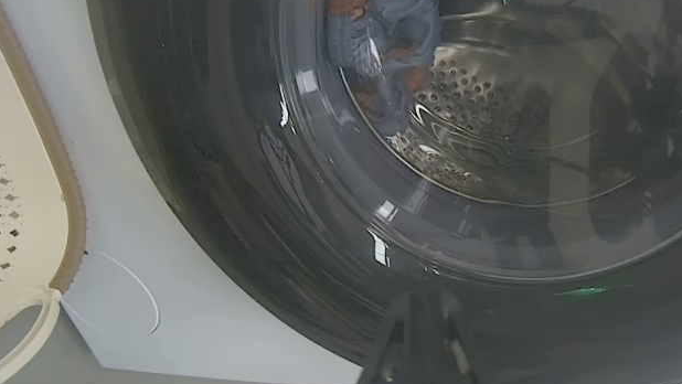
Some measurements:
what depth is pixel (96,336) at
53 cm
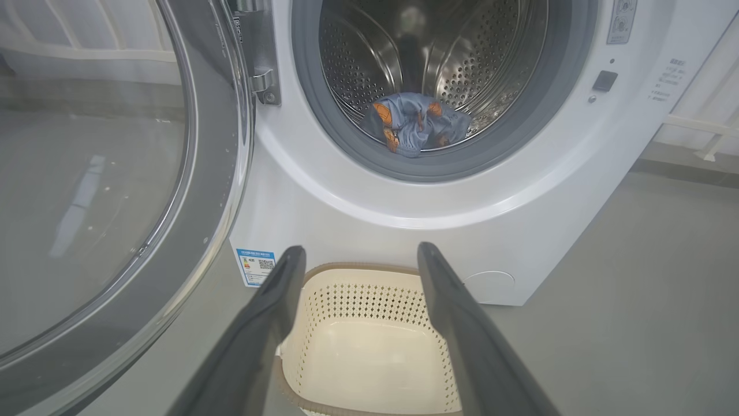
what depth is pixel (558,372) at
47 cm
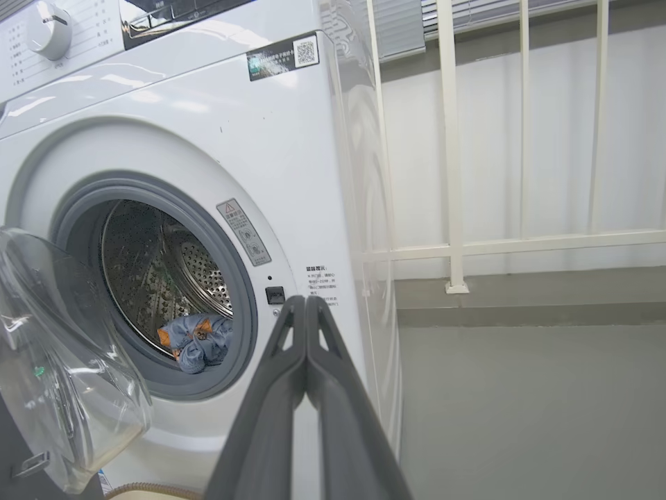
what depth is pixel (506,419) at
71 cm
